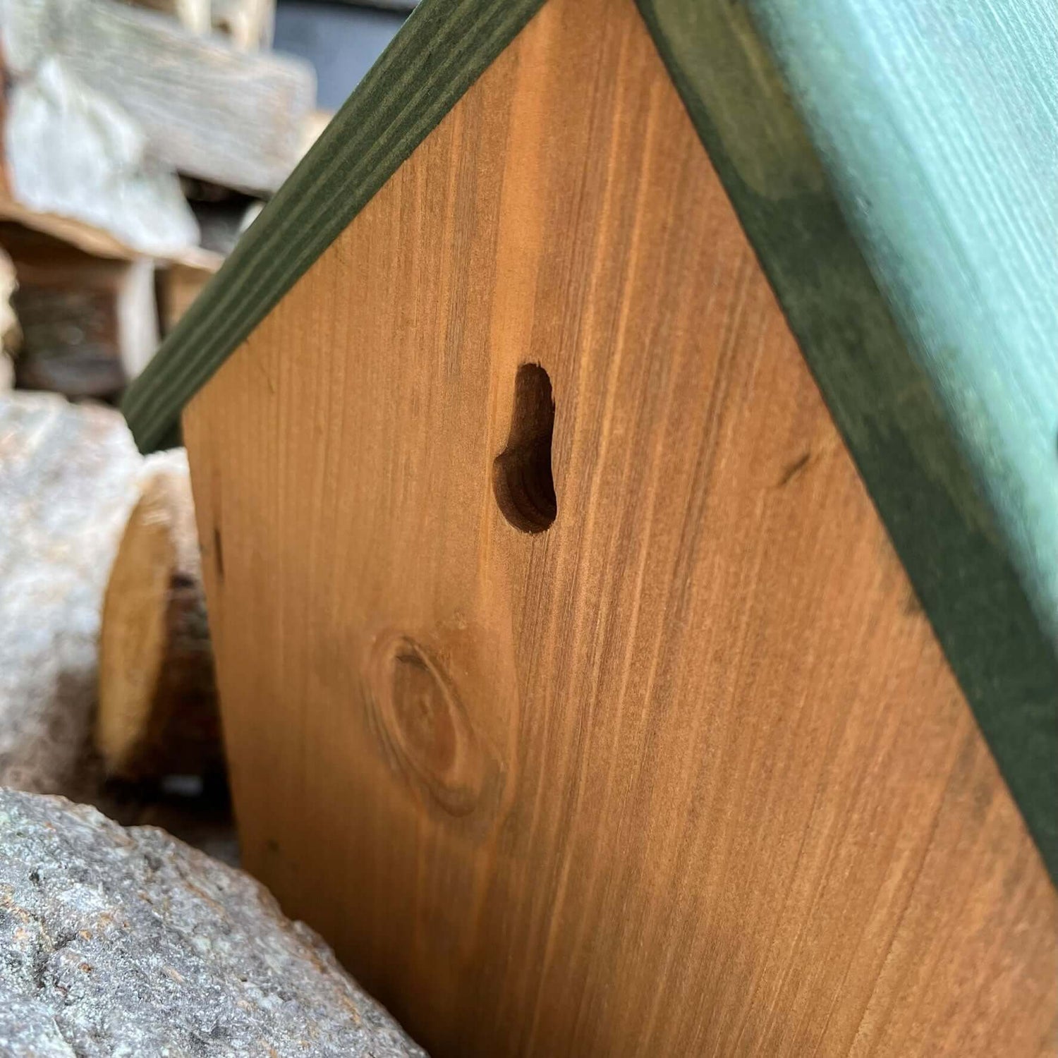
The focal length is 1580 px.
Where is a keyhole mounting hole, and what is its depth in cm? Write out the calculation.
Location: (528, 455)
Edge pixels: (524, 531), (532, 364)
Apparent size = √((532 - 524)² + (531 - 364)²) = 167 px
Real size ≈ 2.5 cm
Distance = focal length · real size / apparent size = 1580 · 2.5 / 167 = 23.7 cm
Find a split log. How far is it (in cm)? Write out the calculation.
Location: (159, 639)
Edge pixels: (152, 776), (162, 455)
Apparent size = √((162 - 152)² + (776 - 455)²) = 321 px
Real size ≈ 7.5 cm
Distance = focal length · real size / apparent size = 1580 · 7.5 / 321 = 36.9 cm
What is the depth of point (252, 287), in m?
0.259
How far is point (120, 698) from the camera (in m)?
0.370
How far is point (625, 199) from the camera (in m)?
0.203
